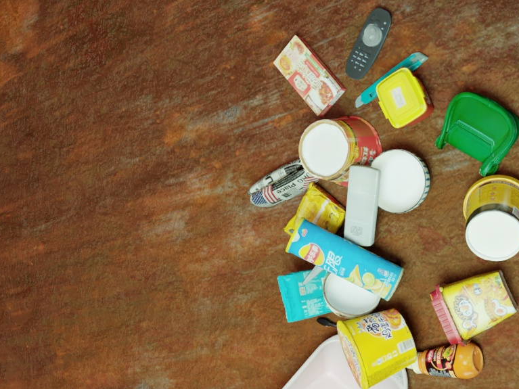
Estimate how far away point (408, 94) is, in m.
1.08
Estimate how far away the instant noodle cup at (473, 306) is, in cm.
108.7
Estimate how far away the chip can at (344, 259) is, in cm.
114.0
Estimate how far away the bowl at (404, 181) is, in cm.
114.4
